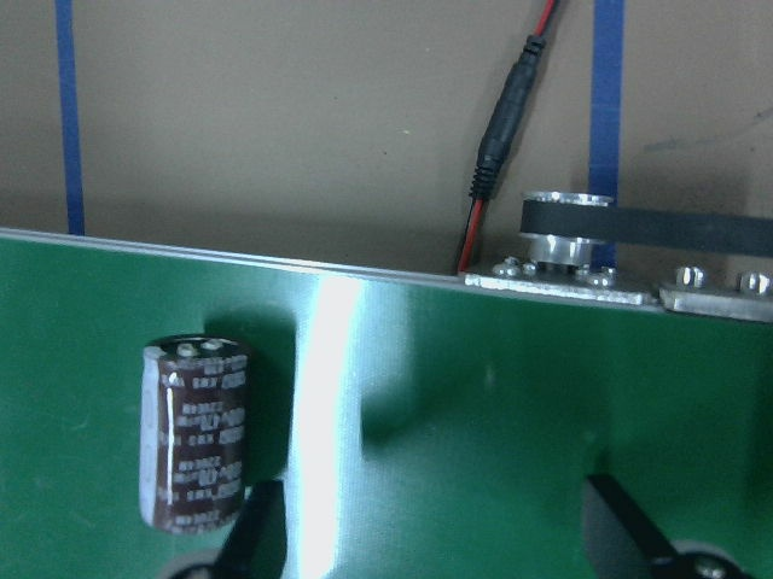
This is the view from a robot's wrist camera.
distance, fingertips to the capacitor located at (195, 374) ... 76 millimeters
